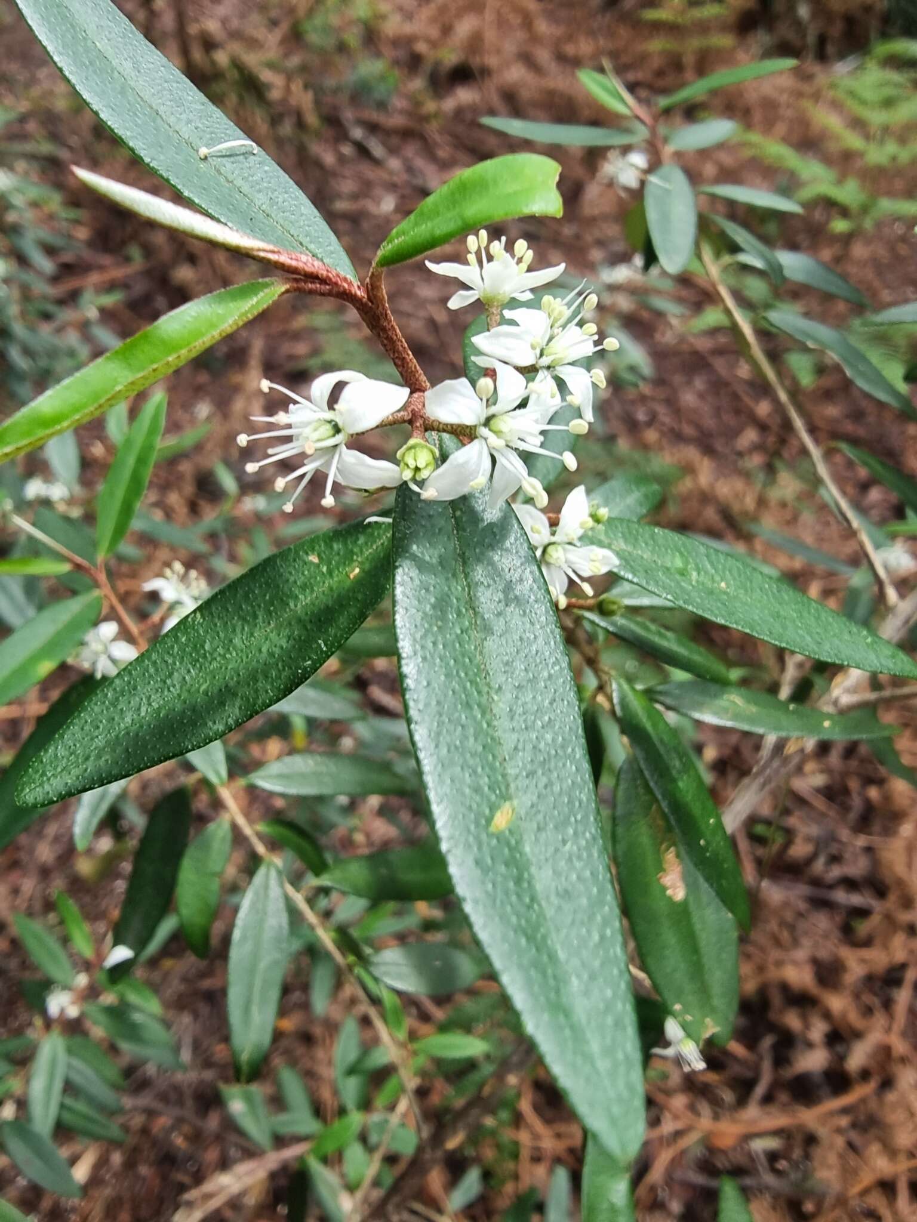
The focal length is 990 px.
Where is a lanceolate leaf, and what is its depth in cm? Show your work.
Position in the image: (517, 792)
Opposite edges: (405, 489), (625, 1159)
Apparent span = sqrt((625 - 405)^2 + (1159 - 489)^2) = 705 px
Physical span: about 4.9 cm
Depth = focal length * physical span / apparent span = 990 * 4.9 / 705 = 6.9 cm
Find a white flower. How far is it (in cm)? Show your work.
Position in the image: (332, 433)
Opposite edges: (249, 473), (409, 394)
Apparent span = sqrt((409 - 249)^2 + (473 - 394)^2) = 178 px
Physical span: about 1.4 cm
Depth = focal length * physical span / apparent span = 990 * 1.4 / 178 = 7.8 cm
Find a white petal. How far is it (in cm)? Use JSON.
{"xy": [368, 403], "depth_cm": 7.5}
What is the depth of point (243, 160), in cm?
8.0
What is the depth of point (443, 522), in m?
0.08
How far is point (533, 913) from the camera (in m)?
0.06
